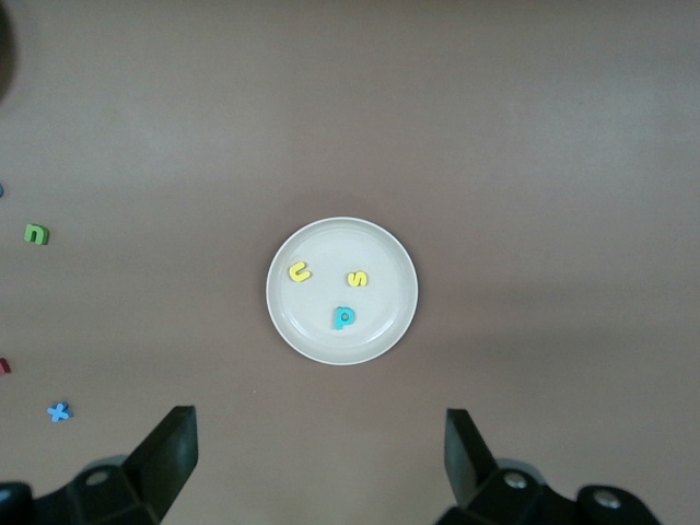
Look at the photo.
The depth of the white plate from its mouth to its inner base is 1.4cm.
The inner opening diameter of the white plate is 18.6cm.
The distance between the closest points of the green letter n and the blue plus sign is 22.7cm.
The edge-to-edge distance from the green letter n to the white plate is 29.8cm.
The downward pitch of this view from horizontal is 82°.
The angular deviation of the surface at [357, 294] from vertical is 89°.
